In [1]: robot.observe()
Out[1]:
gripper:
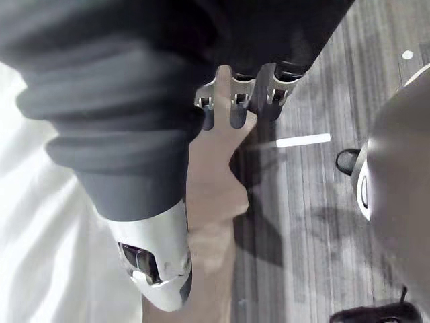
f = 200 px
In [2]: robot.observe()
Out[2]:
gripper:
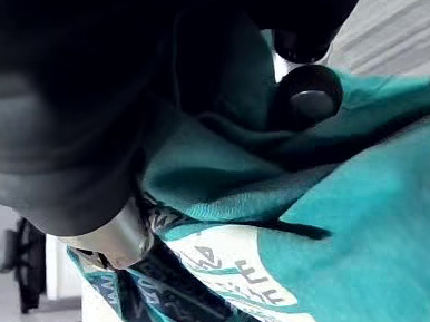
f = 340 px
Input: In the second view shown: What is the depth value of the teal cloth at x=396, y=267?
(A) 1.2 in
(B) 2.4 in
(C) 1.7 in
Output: (B) 2.4 in
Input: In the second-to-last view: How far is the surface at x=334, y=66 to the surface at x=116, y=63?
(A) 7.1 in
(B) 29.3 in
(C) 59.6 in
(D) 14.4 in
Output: (B) 29.3 in
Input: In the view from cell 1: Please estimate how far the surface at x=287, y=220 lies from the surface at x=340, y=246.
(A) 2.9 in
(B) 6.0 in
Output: (B) 6.0 in
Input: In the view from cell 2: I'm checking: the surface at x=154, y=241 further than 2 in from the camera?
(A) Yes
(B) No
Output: (A) Yes
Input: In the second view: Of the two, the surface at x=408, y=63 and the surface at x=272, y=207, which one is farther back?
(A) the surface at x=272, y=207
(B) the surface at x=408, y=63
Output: (B) the surface at x=408, y=63
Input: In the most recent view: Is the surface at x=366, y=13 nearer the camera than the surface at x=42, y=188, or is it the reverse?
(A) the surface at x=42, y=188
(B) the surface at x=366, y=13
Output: (A) the surface at x=42, y=188
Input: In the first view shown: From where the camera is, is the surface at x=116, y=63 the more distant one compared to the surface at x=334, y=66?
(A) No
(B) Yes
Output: (A) No
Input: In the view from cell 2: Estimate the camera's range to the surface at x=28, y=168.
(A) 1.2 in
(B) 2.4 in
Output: (B) 2.4 in
